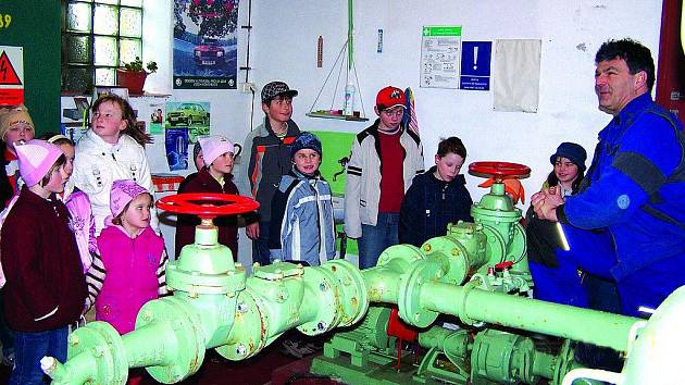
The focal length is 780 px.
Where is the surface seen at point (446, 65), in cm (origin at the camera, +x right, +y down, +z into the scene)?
(77, -94, 585)

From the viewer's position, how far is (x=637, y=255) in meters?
2.47

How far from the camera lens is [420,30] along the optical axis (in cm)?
598

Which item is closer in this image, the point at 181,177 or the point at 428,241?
the point at 428,241

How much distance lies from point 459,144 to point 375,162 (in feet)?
2.13

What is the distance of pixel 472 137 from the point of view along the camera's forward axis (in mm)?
5777

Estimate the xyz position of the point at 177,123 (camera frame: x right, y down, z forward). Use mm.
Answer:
(-1345, -564, 6410)

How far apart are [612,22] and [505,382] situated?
9.43ft

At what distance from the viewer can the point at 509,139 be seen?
561 cm

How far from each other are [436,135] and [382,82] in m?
0.67

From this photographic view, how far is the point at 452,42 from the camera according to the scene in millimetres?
5805

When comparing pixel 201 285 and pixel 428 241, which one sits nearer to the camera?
pixel 201 285

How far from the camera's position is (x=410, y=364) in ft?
11.7

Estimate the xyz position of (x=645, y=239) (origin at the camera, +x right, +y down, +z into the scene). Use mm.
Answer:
(963, 150, 2496)

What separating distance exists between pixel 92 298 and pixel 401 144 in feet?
8.68

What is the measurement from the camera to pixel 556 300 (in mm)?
2574

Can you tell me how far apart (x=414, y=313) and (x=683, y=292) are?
903 millimetres

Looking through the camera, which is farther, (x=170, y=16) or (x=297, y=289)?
(x=170, y=16)

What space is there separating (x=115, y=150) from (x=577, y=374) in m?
3.86

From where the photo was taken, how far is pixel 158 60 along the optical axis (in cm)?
641

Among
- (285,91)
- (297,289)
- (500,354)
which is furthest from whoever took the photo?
(285,91)

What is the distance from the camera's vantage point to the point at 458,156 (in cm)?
523

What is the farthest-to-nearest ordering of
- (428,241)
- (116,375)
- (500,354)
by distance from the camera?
(500,354) > (428,241) > (116,375)
